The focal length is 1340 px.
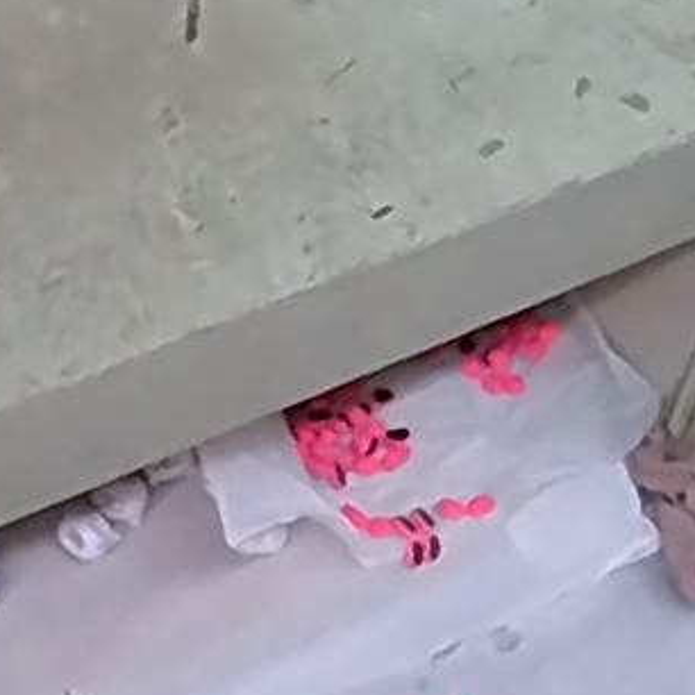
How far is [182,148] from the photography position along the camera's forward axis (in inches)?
15.25

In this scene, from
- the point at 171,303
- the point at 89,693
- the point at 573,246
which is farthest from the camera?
the point at 89,693

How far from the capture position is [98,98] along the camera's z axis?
1.297 feet

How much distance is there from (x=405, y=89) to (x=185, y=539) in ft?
0.95

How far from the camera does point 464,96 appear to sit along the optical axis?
0.40 meters

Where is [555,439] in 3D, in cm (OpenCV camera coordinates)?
(9.5, 4.1, 64.1)

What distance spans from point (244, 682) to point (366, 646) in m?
0.06

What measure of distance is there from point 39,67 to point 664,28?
194 mm

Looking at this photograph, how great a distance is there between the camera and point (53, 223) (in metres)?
0.38

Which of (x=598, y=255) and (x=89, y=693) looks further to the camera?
(x=89, y=693)

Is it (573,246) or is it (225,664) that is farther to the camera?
(225,664)

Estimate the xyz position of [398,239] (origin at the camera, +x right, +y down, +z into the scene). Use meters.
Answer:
(0.014, -0.031, 0.378)

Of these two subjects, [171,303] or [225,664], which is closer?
[171,303]

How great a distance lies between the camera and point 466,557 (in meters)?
0.63

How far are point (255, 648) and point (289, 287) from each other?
0.29 metres

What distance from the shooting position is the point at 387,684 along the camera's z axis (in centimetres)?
61.1

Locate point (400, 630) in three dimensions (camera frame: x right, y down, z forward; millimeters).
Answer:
(22, 123, 620)

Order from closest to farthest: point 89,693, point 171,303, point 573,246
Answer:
point 171,303 < point 573,246 < point 89,693

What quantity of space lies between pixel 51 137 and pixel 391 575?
12.13 inches

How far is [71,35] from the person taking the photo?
41.0 centimetres

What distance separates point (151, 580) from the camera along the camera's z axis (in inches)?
24.21

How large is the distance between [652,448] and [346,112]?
29.8cm

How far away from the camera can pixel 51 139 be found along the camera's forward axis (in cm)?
38.7
